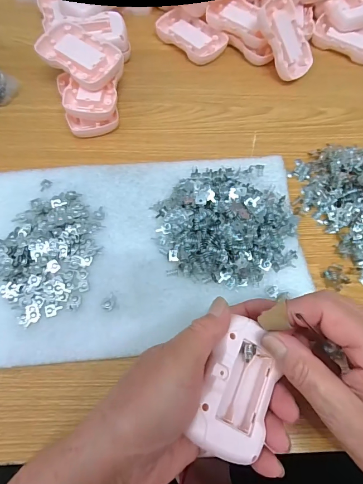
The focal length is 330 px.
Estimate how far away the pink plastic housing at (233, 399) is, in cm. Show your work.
Edge pixels: (253, 319), (212, 456)
Actual span ≈ 9.4 cm
Span in the image = √((253 − 212)² + (456 − 319)²) = 143 px
Depth = focal length × actual span ÷ span in the image = 330 × 9.4 ÷ 143 = 21.7 cm
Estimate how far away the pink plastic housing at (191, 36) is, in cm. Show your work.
Edge pixels: (158, 18), (220, 54)
Actual span ≈ 9.1 cm
Span in the image = √((220 − 158)² + (54 − 18)²) = 72 px
Depth = focal length × actual span ÷ span in the image = 330 × 9.1 ÷ 72 = 41.7 cm
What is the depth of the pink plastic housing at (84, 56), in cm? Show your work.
Edge pixels: (47, 30), (117, 77)
Actual span ≈ 8.9 cm
Span in the image = √((117 − 47)² + (77 − 30)²) = 84 px
Depth = focal length × actual span ÷ span in the image = 330 × 8.9 ÷ 84 = 35.0 cm
